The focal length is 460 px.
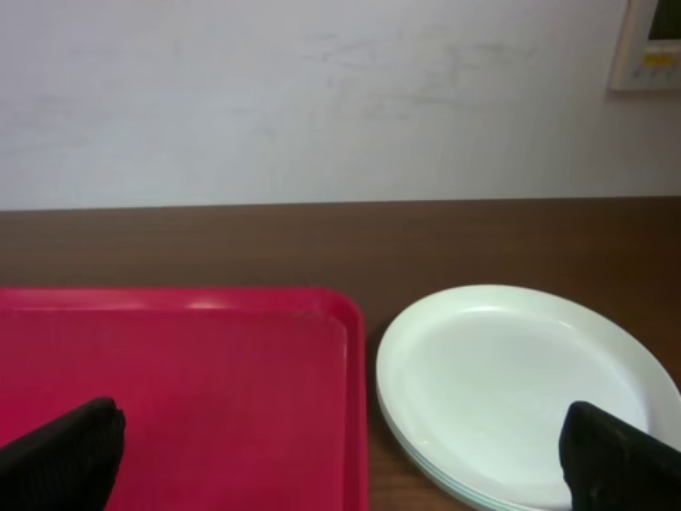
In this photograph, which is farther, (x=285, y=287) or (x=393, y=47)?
(x=393, y=47)

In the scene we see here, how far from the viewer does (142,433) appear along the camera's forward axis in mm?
298

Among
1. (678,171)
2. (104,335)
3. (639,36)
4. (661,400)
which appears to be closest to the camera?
(661,400)

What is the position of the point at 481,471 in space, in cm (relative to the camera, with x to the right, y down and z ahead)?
(8.2, 12.6, 26.8)

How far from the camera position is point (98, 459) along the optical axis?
8.6cm

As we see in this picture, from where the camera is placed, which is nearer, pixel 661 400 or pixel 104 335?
pixel 661 400

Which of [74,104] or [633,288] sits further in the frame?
[74,104]

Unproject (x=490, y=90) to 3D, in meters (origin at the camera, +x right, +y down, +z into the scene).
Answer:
(0.185, -0.204, 0.565)

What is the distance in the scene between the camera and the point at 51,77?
1.799 feet

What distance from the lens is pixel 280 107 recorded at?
0.570 meters

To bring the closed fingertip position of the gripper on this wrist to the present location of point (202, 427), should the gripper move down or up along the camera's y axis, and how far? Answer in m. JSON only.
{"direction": "down", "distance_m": 0.078}

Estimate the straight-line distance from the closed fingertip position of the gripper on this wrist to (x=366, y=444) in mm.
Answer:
194

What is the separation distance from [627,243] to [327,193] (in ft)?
1.206

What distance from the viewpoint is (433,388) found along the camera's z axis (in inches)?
12.72

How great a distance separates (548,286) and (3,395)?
1.528 ft

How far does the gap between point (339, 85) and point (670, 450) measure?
1.788ft

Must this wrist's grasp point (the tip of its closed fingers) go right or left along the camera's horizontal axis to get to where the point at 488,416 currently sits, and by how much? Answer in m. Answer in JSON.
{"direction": "right", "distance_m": 0.098}

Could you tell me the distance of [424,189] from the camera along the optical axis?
2.064 ft

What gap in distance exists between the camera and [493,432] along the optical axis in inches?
11.52

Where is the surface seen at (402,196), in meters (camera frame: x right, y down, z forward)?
(0.085, -0.081, 0.633)

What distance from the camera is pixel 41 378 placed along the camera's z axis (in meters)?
0.344

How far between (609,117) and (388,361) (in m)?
0.475

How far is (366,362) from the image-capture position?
356 mm

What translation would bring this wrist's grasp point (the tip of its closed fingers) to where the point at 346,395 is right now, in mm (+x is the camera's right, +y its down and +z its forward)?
(5, 64, 229)

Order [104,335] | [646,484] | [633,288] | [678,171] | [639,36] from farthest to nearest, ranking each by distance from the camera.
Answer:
[678,171]
[639,36]
[633,288]
[104,335]
[646,484]

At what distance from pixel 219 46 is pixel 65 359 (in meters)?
0.378

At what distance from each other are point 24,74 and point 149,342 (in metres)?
0.403
